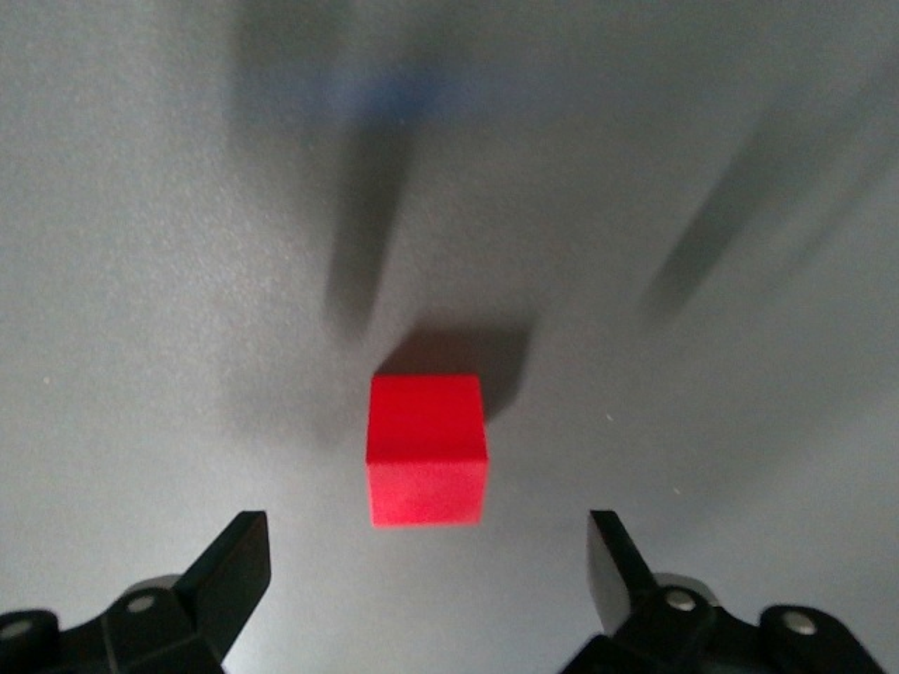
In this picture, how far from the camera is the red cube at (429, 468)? ~150 millimetres.
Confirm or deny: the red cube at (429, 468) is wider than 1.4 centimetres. Yes.
